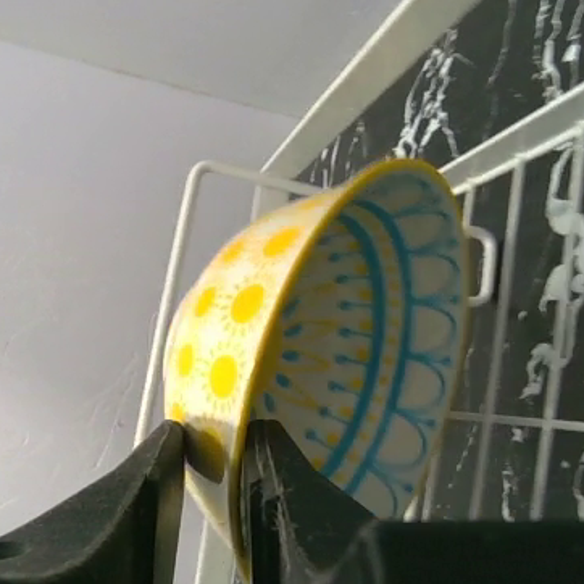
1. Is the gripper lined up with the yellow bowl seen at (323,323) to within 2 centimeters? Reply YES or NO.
NO
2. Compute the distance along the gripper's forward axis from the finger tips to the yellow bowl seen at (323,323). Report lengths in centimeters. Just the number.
5.4
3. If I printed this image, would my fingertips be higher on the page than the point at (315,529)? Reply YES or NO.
YES
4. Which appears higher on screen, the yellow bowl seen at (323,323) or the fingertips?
the yellow bowl seen at (323,323)
